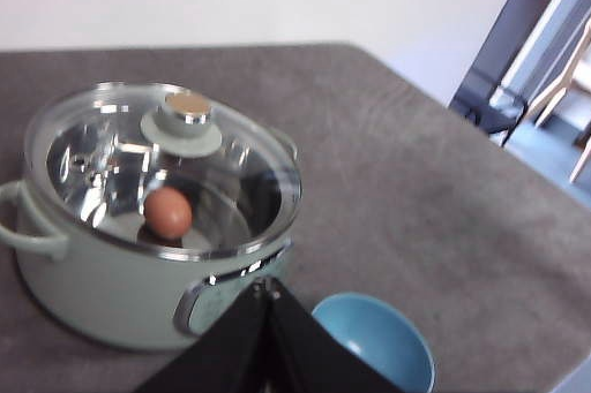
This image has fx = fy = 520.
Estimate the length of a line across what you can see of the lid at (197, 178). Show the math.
Physical size ≈ 23.4 cm
Edges: (26, 132), (297, 205)
Size in the image = sqrt((297 - 26)^2 + (205 - 132)^2) = 281 px
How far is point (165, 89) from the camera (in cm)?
54.2
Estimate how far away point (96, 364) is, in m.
0.438
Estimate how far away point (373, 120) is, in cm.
93.2
